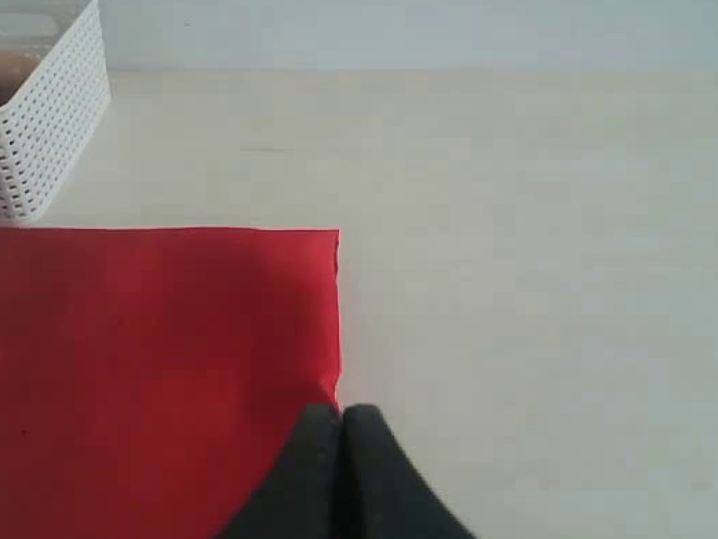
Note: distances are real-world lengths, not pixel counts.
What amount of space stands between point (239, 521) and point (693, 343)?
38.2 cm

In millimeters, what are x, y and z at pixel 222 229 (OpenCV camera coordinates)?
(-85, -25, 422)

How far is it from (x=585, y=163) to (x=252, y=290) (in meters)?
0.29

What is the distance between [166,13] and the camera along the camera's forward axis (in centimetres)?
61.3

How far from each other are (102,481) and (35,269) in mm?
154

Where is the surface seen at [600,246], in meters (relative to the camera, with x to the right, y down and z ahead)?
(0.162, -0.016, 0.464)

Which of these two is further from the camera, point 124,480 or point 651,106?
point 651,106

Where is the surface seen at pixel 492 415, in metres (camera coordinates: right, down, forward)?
(0.070, 0.076, 0.358)

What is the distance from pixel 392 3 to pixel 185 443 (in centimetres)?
44.4

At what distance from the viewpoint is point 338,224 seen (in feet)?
1.55

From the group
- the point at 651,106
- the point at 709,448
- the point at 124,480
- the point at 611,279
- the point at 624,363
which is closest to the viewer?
the point at 124,480

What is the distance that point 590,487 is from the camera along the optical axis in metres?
0.33

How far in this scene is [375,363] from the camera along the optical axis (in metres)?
0.38

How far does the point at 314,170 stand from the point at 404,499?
45.3 centimetres

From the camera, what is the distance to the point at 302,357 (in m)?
0.37

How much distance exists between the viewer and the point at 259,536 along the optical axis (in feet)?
0.25

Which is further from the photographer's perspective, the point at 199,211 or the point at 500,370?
the point at 199,211

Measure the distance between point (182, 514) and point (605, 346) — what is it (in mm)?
248

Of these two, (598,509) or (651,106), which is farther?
(651,106)

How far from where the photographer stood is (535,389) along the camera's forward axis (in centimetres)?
37.2

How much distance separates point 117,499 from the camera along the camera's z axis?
0.31m

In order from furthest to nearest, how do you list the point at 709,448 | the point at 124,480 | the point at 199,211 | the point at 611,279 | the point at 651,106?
the point at 651,106 > the point at 199,211 > the point at 611,279 > the point at 709,448 > the point at 124,480

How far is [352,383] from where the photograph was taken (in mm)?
368
